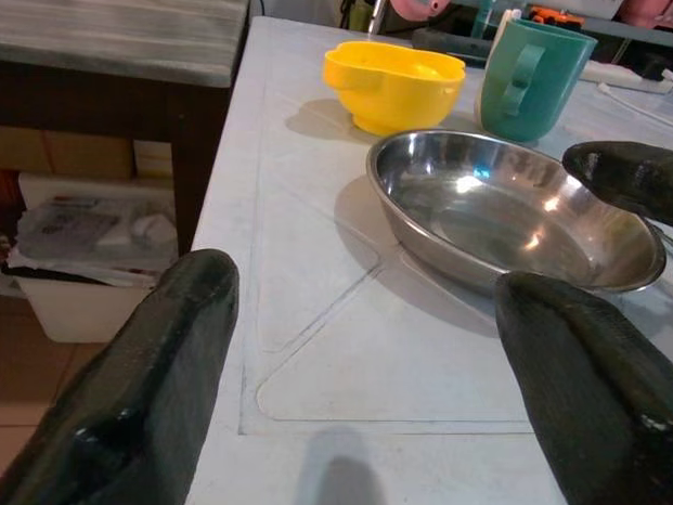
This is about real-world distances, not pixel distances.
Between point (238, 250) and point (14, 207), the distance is 104 cm.
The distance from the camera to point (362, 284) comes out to 21 cm.
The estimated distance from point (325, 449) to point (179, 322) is 9 cm.
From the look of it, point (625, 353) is 6 cm from the camera.
